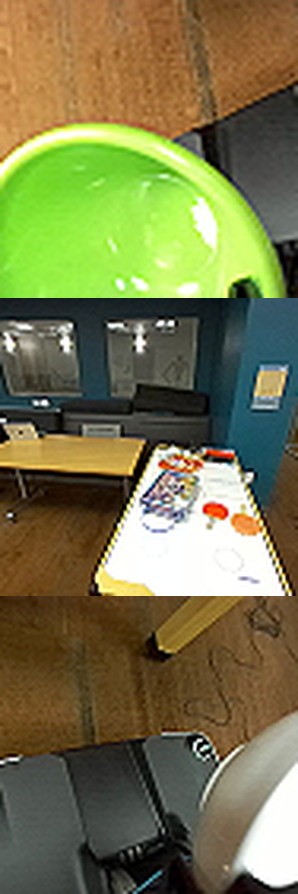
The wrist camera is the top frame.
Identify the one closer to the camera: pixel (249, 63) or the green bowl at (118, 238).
The green bowl at (118, 238).

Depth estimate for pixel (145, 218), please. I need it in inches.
6.7 in.

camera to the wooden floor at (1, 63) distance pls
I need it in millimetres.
1516 mm.

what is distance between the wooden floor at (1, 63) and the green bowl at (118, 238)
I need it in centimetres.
150.8 cm.

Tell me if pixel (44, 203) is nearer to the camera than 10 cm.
No.

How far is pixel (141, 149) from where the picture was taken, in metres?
0.134 m.

